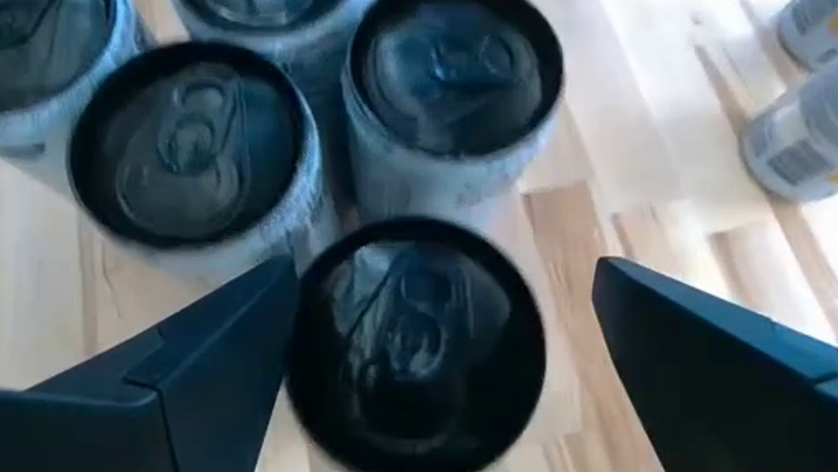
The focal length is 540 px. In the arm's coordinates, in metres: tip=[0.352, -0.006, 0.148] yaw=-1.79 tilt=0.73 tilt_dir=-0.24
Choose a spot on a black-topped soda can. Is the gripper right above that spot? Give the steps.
Black-topped soda can: at (414, 382)
Going straight down, the gripper lands at: (454, 280)
Gap right in the picture ≈ -0.008 m
Gap up in the picture ≈ -0.020 m
Picture right, in the arm's axes = (cos(yaw), sin(yaw)) = (cos(-1.79), sin(-1.79)) = (-0.217, -0.976)
Picture up, in the arm's axes = (-sin(yaw), cos(yaw)) = (0.976, -0.217)
Move = gap right × picture right + gap up × picture up = -0.008 × (-0.217, -0.976) + (-0.020) × (0.976, -0.217) = (-0.018, 0.012) m
Goal = tip + move = (0.352, -0.006) + (-0.018, 0.012) = (0.334, 0.006) m
Distance to move = √((-0.018)² + 0.012²) = 0.022 m
Lined up (within 0.02 m)? 0.022 ≥ 0.02, so no
